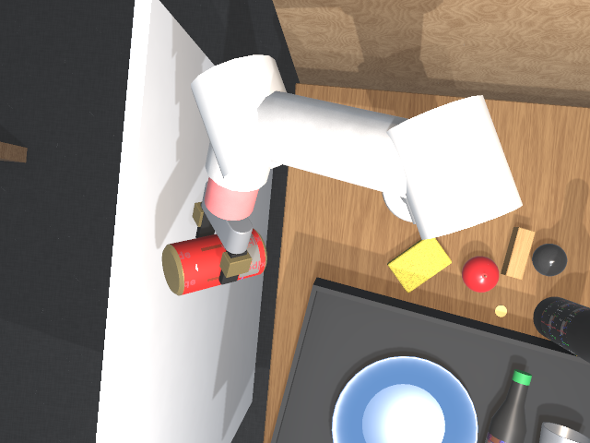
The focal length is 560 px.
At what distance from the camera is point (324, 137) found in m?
0.512

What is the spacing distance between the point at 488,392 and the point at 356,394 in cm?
23.6

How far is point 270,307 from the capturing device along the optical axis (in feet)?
6.100

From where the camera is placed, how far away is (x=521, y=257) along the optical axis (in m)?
0.946

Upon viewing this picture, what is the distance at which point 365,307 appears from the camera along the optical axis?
100.1 centimetres

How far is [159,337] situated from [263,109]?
0.427 m

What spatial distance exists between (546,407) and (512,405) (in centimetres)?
8.7

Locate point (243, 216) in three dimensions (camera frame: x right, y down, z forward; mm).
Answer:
(-59, -6, 655)

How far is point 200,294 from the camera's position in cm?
104.4

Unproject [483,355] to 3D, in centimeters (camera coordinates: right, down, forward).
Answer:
(33.7, 24.0, 98.2)

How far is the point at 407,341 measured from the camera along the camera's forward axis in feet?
3.263

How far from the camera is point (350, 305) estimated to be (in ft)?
3.292

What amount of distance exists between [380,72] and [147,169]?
0.515 m

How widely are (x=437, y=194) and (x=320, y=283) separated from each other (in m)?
0.494

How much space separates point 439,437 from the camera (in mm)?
986

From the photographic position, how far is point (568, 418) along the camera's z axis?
0.969 meters

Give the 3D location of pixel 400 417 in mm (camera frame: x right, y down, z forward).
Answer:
(189, 350, 992)

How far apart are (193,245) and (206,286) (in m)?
0.054
